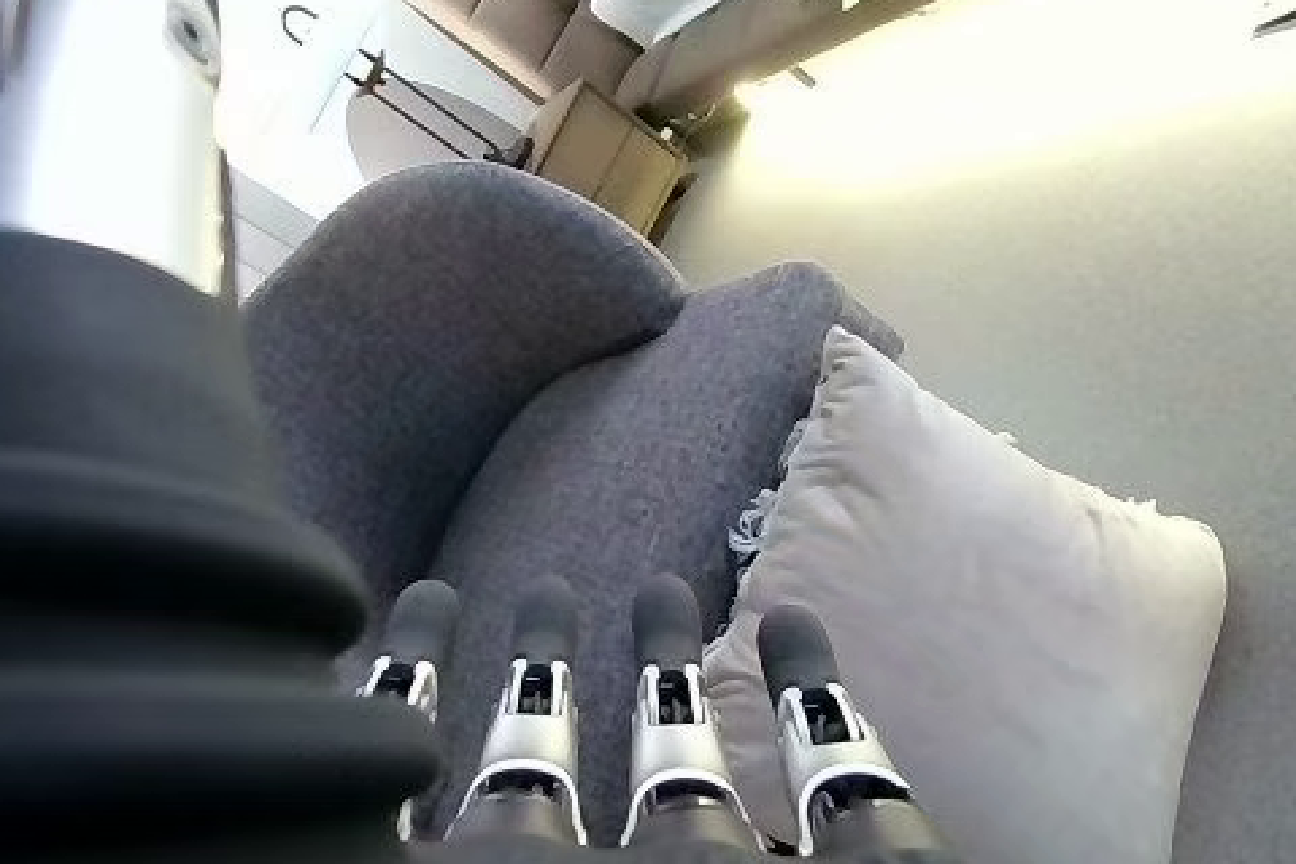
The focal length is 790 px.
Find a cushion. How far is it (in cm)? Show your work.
Pixel: (989, 641)
Opposite edges: (752, 562), (1179, 795)
Size in the image = √((1179 − 752)² + (795 − 562)²) = 486 px
Physical size ≈ 36.4 cm
Depth = focal length × physical size ÷ size in the image = 790 × 36.4 ÷ 486 = 59.2 cm
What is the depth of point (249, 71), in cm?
185.4
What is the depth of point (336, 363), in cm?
105.0
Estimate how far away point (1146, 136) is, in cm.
92.5
